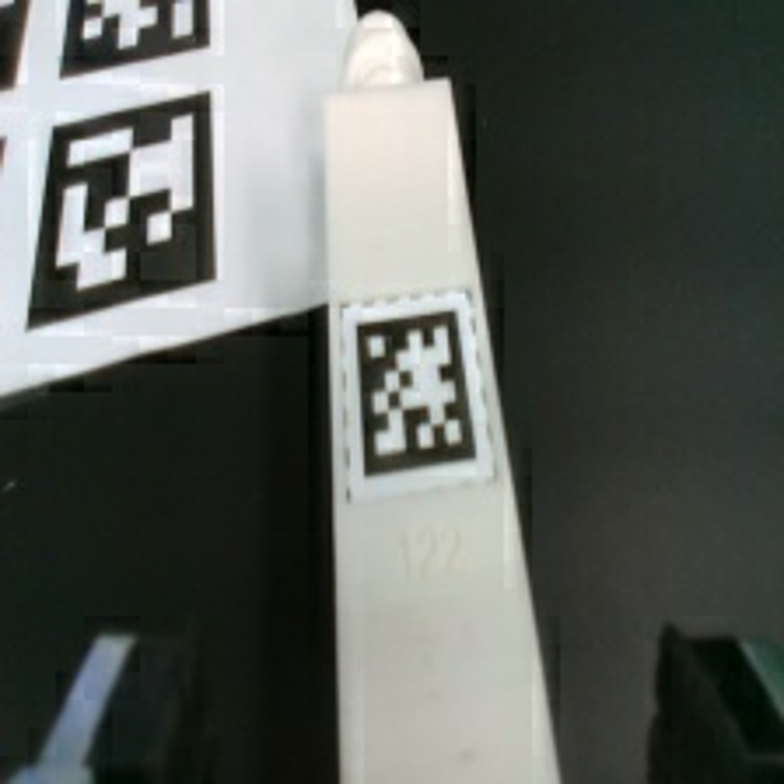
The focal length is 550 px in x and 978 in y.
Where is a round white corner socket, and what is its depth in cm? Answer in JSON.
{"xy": [379, 54], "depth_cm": 14.5}
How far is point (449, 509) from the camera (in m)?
0.093
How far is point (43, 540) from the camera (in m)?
0.123
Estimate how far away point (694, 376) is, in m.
0.140
